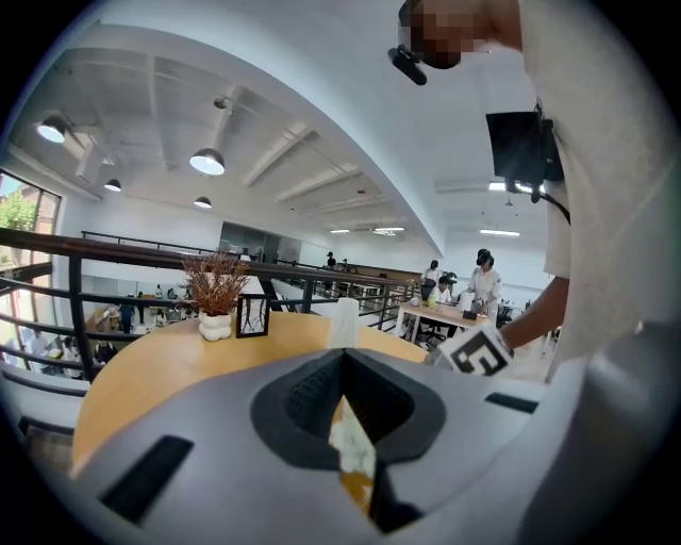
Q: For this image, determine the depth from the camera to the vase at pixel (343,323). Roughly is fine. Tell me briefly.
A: Roughly 0.3 m.
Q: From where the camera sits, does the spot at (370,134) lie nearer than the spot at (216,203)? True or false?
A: true
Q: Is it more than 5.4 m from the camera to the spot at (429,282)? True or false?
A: false
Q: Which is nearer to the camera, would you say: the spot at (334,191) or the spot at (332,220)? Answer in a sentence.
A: Pretty sure it's the spot at (334,191).
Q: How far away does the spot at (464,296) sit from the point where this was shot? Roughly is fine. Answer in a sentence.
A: It's about 1.6 m away.
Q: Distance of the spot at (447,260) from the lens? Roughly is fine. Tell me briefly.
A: Somewhere near 4.6 m.
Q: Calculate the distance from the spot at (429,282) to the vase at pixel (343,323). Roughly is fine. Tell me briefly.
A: roughly 2.6 m
